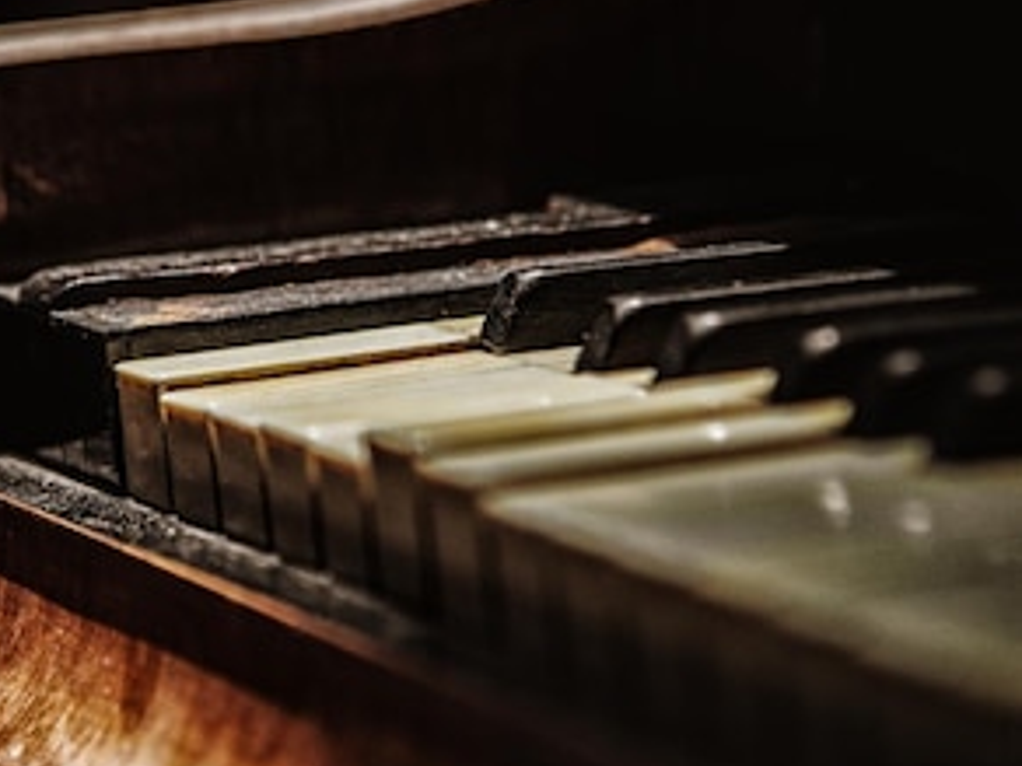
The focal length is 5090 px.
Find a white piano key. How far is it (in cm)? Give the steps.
Position in the image: (575, 466)
Endpoints: (428, 543), (845, 400)
Apparent size = √((845 − 428)² + (543 − 400)²) = 441 px
Physical size ≈ 5.3 cm
Depth = focal length × physical size ÷ apparent size = 5090 × 5.3 ÷ 441 = 61.2 cm
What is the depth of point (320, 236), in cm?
77.7
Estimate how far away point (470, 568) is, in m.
0.61
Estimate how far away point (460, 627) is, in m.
0.61
